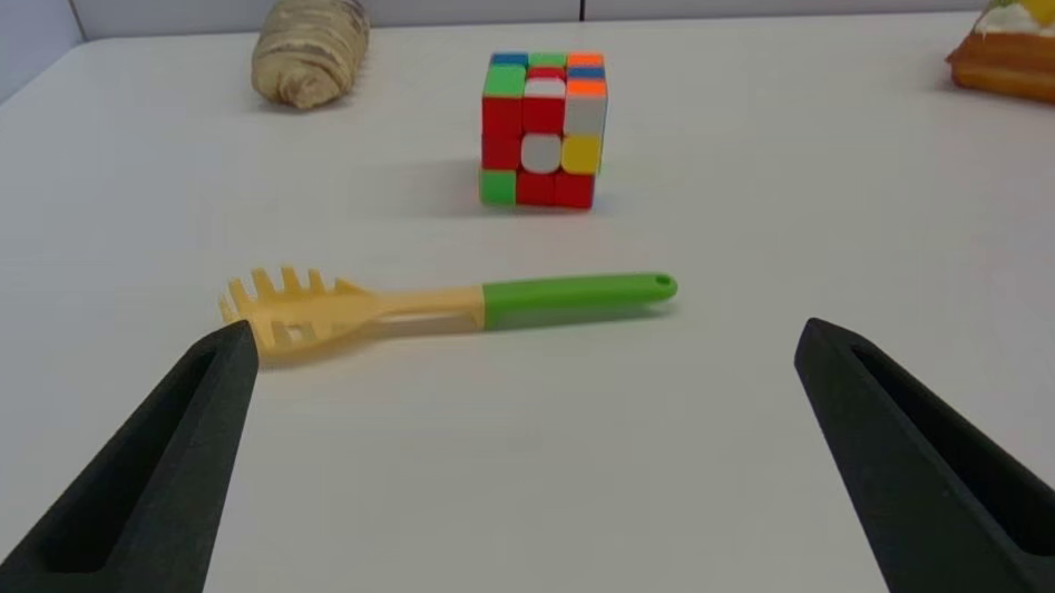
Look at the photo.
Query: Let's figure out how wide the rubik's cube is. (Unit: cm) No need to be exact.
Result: approximately 5cm
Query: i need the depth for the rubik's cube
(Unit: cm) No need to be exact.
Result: approximately 32cm
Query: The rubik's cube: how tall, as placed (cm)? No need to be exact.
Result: approximately 6cm
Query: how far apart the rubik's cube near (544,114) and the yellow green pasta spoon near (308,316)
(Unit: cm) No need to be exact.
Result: approximately 14cm
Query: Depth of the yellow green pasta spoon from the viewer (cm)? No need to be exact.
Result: approximately 27cm
